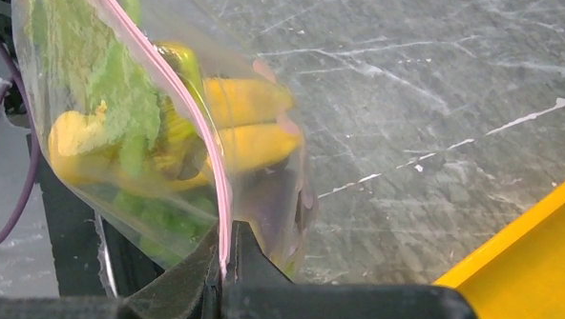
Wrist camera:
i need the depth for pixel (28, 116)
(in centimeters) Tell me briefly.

In this image, the depth of pixel (28, 116) is roughly 45.4 cm.

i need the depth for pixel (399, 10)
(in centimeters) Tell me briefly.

In this image, the depth of pixel (399, 10) is roughly 49.5 cm.

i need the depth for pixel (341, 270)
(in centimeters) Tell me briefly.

In this image, the depth of pixel (341, 270) is roughly 38.3 cm.

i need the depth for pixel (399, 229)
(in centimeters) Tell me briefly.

In this image, the depth of pixel (399, 229) is roughly 39.6 cm.

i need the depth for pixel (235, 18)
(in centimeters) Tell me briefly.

In this image, the depth of pixel (235, 18) is roughly 50.5 cm.

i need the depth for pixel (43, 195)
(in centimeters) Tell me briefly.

In this image, the depth of pixel (43, 195) is roughly 42.0 cm.

